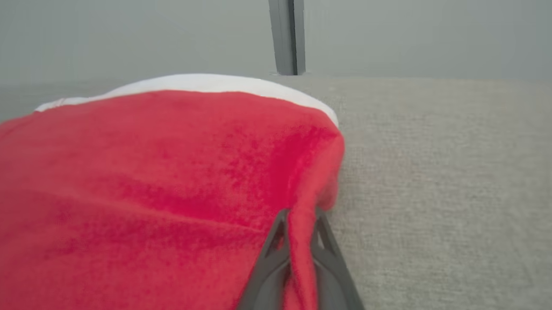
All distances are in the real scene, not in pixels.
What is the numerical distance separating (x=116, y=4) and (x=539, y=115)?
0.71 meters

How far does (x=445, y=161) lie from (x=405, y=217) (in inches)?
2.03

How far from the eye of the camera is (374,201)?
11.9cm

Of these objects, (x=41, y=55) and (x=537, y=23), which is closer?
(x=537, y=23)

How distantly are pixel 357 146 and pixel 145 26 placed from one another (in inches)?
23.98

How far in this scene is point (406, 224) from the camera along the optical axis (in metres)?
0.11

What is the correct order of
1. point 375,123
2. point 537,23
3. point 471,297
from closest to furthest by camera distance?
1. point 471,297
2. point 375,123
3. point 537,23

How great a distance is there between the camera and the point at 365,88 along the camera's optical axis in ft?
0.75

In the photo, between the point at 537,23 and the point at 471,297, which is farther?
the point at 537,23

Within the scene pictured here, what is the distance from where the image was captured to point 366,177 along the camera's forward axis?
13.3cm

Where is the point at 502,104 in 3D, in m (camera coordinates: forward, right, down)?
(0.189, 0.169, -0.039)

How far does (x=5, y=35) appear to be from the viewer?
2.251 ft

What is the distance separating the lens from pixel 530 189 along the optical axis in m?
0.12

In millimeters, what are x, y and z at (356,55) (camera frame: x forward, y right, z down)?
(544, 161, -196)

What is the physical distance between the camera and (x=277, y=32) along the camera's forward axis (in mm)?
559

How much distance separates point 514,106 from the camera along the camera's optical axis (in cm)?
18.5

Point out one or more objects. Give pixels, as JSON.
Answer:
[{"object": "fabric", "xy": [139, 191]}]

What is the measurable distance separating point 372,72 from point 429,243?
518 millimetres
